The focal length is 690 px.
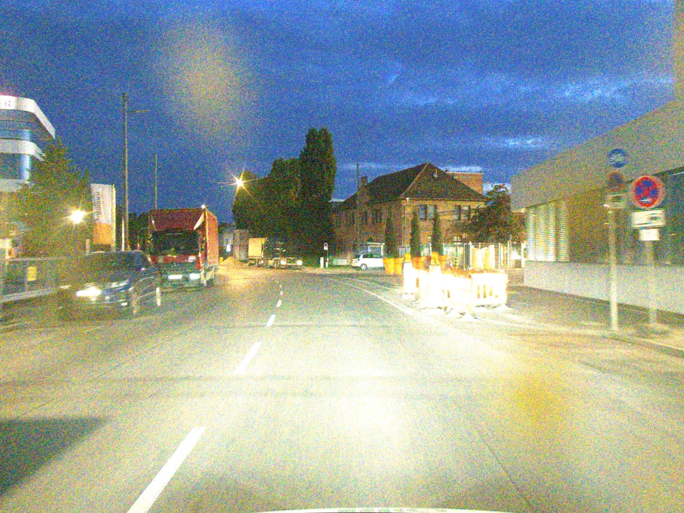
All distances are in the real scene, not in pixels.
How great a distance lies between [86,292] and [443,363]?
1102cm

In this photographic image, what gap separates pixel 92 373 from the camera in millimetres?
9335

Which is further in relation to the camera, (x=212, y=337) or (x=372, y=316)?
(x=372, y=316)

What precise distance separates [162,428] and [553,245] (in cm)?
2359

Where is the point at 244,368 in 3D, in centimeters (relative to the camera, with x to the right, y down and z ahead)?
(-131, 144, 932)

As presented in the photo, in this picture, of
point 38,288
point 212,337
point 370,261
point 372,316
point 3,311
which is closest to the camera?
point 212,337

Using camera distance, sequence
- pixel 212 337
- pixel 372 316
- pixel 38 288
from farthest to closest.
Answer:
pixel 38 288 → pixel 372 316 → pixel 212 337

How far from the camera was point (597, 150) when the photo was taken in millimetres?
22317

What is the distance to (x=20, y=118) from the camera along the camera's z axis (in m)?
71.7

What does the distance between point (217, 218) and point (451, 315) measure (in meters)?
22.8

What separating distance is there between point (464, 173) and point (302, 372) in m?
72.6

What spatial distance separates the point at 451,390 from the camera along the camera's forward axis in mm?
7981

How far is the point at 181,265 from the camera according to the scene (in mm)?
30123

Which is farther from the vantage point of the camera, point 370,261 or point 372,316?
point 370,261

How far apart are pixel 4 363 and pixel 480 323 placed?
1014 centimetres

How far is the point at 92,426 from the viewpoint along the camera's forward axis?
6377mm

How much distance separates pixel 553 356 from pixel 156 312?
13062mm

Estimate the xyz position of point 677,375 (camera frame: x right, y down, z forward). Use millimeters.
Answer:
(4409, 1487, 8989)

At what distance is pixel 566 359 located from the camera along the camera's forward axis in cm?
1036

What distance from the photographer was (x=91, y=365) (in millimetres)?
10128

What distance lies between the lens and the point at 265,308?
65.4ft

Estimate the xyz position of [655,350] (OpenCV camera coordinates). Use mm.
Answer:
(5405, 1538, 11797)

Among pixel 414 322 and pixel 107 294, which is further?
pixel 107 294
